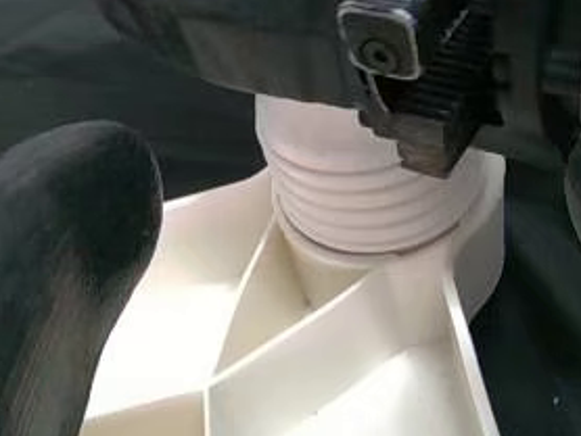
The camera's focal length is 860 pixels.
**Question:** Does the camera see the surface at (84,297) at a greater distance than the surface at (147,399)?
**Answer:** No

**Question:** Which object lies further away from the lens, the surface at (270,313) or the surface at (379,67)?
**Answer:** surface at (270,313)

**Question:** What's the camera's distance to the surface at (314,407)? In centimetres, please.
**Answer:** 18.2

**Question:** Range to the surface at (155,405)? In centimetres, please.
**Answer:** 17.0

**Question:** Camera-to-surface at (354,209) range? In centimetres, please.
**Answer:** 16.8

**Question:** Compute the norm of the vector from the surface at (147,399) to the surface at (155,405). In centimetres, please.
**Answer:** 0.2

